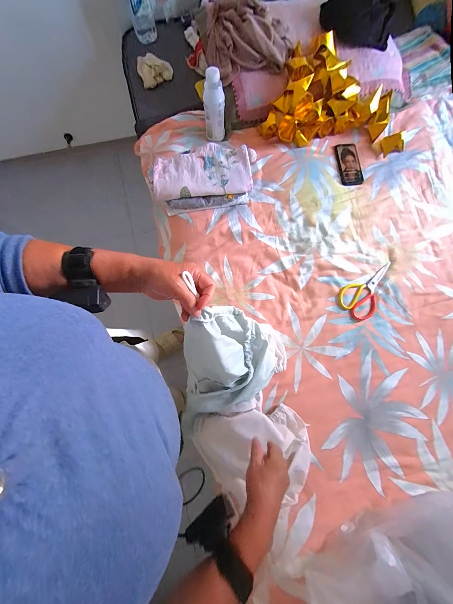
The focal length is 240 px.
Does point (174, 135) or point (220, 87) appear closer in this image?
point (220, 87)

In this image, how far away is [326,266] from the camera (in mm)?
731

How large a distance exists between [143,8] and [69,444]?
1218 mm

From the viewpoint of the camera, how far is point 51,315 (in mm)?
221

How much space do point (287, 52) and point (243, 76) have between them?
0.140 metres

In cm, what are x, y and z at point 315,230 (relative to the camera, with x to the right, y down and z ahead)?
(28.3, -22.9, 75.3)

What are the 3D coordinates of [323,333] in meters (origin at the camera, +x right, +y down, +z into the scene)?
(0.287, 0.093, 0.697)

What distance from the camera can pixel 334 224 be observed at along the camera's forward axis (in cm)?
76.0

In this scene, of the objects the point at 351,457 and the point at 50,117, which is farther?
the point at 50,117

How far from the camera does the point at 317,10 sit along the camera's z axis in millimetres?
730

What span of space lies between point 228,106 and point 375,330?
2.775 feet

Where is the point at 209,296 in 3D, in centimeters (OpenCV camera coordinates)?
(-2.6, -0.8, 35.2)

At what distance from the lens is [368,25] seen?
76.2 cm

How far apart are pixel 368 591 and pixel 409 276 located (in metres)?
0.780

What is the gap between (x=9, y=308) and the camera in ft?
0.674

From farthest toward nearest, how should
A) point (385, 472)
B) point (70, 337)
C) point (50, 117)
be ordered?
point (50, 117) > point (385, 472) > point (70, 337)

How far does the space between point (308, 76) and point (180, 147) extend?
43.5 cm

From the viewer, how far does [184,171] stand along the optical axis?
69.1cm

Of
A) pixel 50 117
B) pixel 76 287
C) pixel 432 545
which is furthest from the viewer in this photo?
pixel 50 117

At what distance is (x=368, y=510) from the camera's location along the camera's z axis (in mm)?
606

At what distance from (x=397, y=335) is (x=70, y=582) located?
2.730ft

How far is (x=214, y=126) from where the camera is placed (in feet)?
2.454
